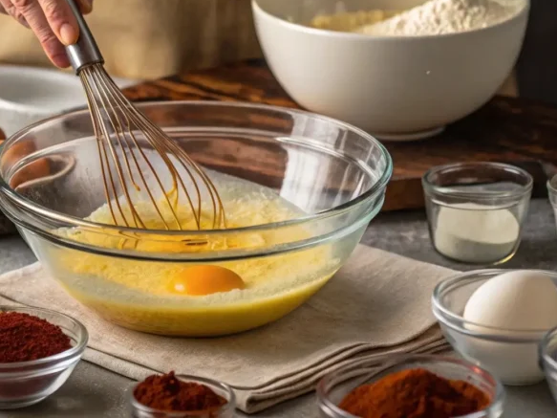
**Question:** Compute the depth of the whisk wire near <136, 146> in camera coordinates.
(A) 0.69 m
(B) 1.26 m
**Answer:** (B)

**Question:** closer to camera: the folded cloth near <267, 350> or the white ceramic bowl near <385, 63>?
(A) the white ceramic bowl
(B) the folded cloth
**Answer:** (B)

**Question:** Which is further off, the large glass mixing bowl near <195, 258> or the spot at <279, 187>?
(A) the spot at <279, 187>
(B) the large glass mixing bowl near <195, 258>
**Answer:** (A)

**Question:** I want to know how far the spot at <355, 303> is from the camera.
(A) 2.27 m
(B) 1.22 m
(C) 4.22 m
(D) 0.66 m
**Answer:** (B)

